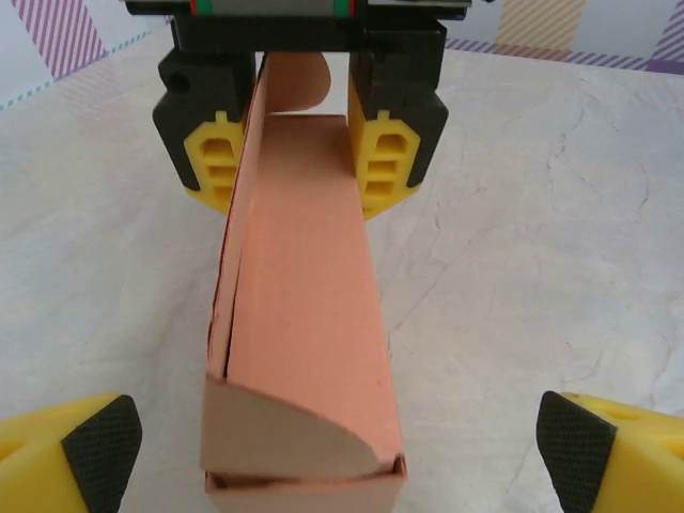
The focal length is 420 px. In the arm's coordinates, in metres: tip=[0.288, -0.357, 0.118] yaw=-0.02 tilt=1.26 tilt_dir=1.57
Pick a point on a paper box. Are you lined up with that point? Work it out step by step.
Paper box: pixel (305, 322)
Spot straight below the gripper: (339, 416)
Offset right in the image ≈ -0.007 m
Offset up in the image ≈ 0.017 m
Image right, in the arm's axes = (cos(yaw), sin(yaw)) = (cos(-0.02), sin(-0.02)) = (1.000, -0.020)
Image up, in the arm's axes = (-sin(yaw), cos(yaw)) = (0.020, 1.000)
Move = offset right × image right + offset up × image up = -0.007 × (1.000, -0.020) + 0.017 × (0.020, 1.000) = (-0.007, 0.017) m
New position = tip + move = (0.288, -0.357) + (-0.007, 0.017) = (0.281, -0.340) m
Length of the move = √((-0.007)² + 0.017²) = 0.018 m
Lined up (within 0.02 m)? 0.018 < 0.02, so yes
